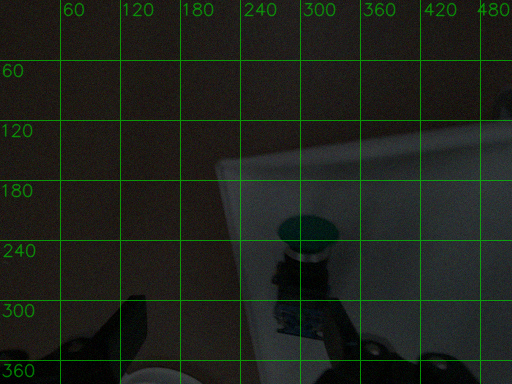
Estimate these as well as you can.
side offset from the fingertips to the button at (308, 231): right: 44 millimetres
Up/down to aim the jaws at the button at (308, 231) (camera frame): up
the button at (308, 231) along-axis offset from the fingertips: 42 millimetres
